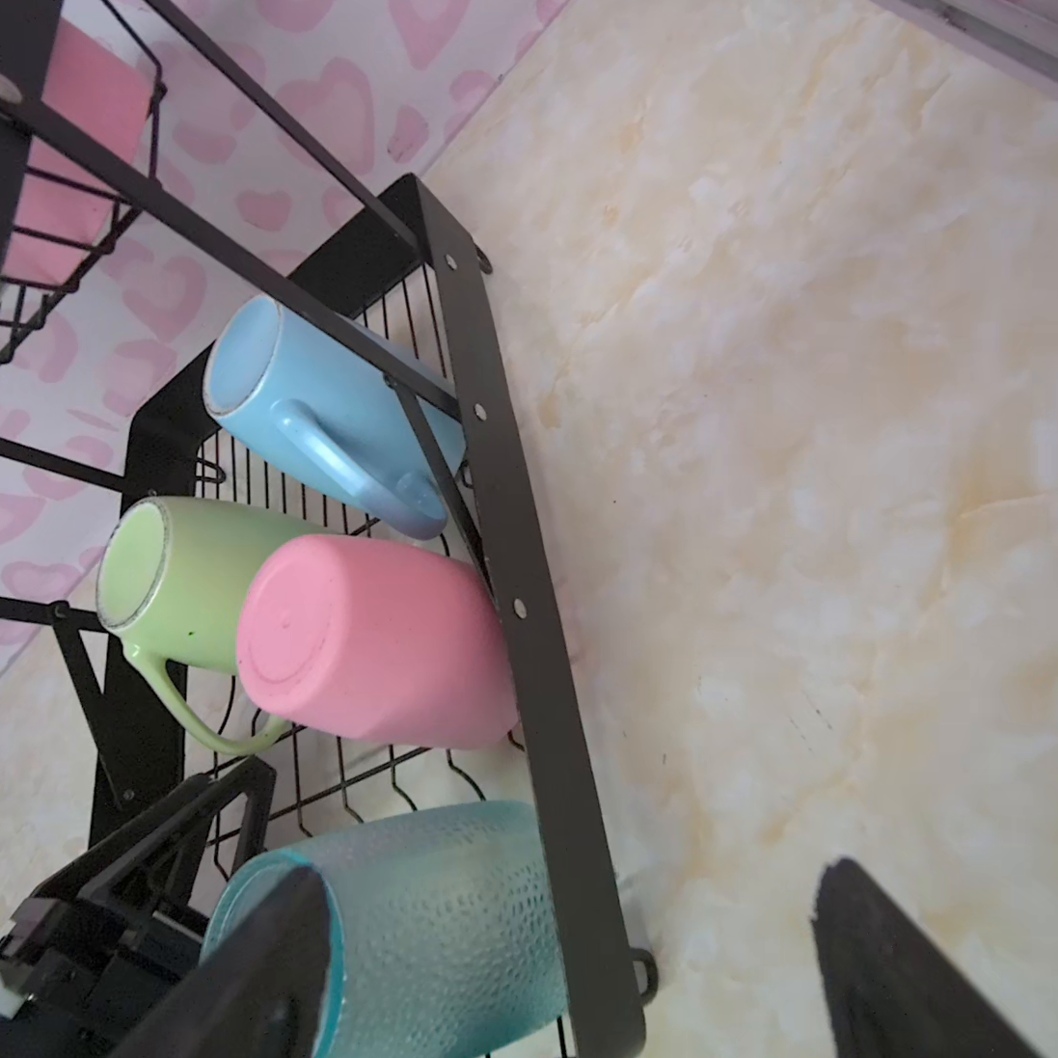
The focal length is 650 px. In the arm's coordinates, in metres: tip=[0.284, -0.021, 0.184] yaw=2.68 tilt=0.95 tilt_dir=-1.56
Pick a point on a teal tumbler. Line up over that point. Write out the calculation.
Teal tumbler: pixel (444, 981)
Where the gripper would land: (826, 833)
Error right in the image ≈ -0.088 m
Error up in the image ≈ -0.035 m
Image right, in the arm's axes = (cos(yaw), sin(yaw)) = (cos(2.68), sin(2.68)) = (-0.895, 0.445)
Image up, in the arm's axes = (-sin(yaw), cos(yaw)) = (-0.445, -0.895)
Move = error right × image right + error up × image up = -0.088 × (-0.895, 0.445) + (-0.035) × (-0.445, -0.895) = (0.094, -0.008) m
Goal = tip + move = (0.284, -0.021) + (0.094, -0.008) = (0.378, -0.029) m
Distance to move = √(0.094² + (-0.008)²) = 0.094 m
Lined up already (within 0.02 m)? 0.094 ≥ 0.02, so no
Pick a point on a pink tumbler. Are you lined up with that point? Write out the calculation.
Pink tumbler: pixel (366, 636)
Where the gripper would land: (826, 833)
Error right in the image ≈ -0.113 m
Error up in the image ≈ 0.057 m
Image right, in the arm's axes = (cos(yaw), sin(yaw)) = (cos(2.68), sin(2.68)) = (-0.895, 0.445)
Image up, in the arm's axes = (-sin(yaw), cos(yaw)) = (-0.445, -0.895)
Move = error right × image right + error up × image up = -0.113 × (-0.895, 0.445) + 0.057 × (-0.445, -0.895) = (0.076, -0.101) m
Goal = tip + move = (0.284, -0.021) + (0.076, -0.101) = (0.360, -0.122) m
Distance to move = √(0.076² + (-0.101)²) = 0.126 m
Lined up (within 0.02 m)? 0.126 ≥ 0.02, so no
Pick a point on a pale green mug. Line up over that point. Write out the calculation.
Pale green mug: pixel (186, 547)
Where the gripper would land: (826, 833)
Error right in the image ≈ -0.227 m
Error up in the image ≈ 0.105 m
Image right, in the arm's axes = (cos(yaw), sin(yaw)) = (cos(2.68), sin(2.68)) = (-0.895, 0.445)
Image up, in the arm's axes = (-sin(yaw), cos(yaw)) = (-0.445, -0.895)
Move = error right × image right + error up × image up = -0.227 × (-0.895, 0.445) + 0.105 × (-0.445, -0.895) = (0.156, -0.195) m
Goal = tip + move = (0.284, -0.021) + (0.156, -0.195) = (0.440, -0.216) m
Distance to move = √(0.156² + (-0.195)²) = 0.250 m
Lined up already (within 0.02 m)? 0.250 ≥ 0.02, so no
